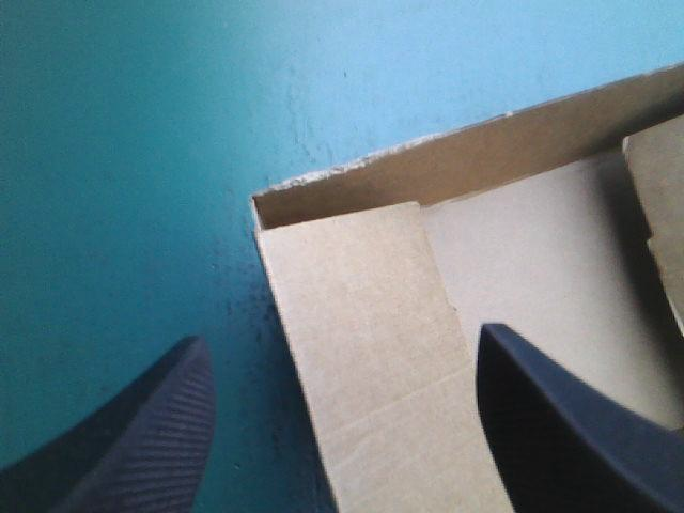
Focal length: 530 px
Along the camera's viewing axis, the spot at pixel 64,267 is 33 cm out.
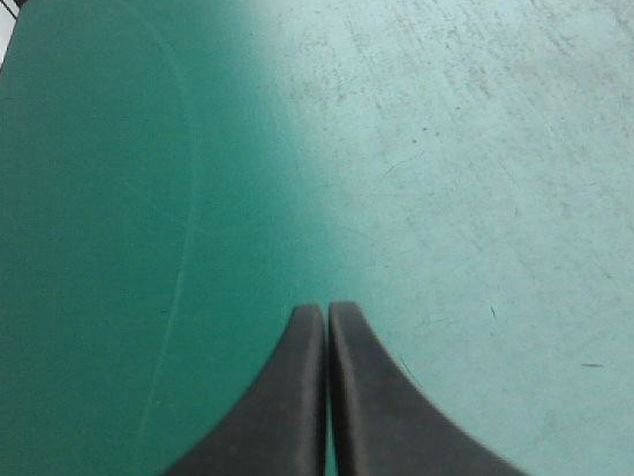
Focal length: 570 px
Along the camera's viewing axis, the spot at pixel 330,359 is 10 cm out.
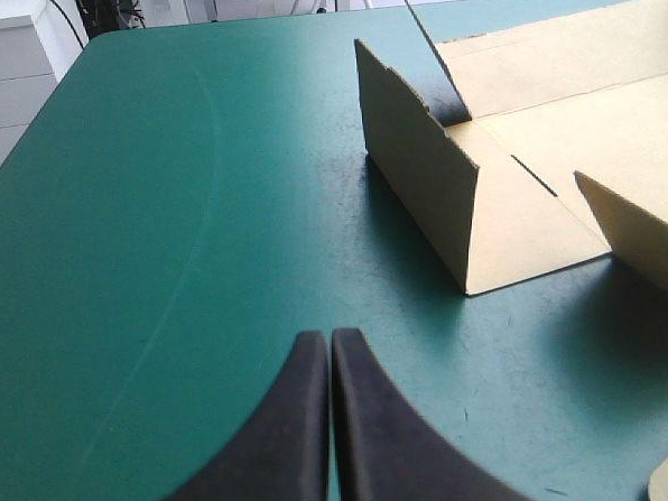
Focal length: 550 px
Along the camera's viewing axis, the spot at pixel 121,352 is 33 cm out.
